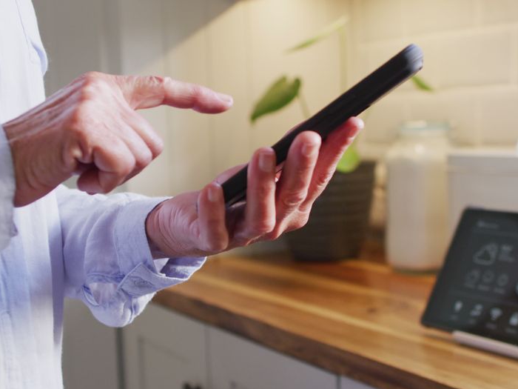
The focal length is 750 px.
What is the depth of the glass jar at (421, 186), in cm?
126.3
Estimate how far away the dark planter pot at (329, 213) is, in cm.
140.2
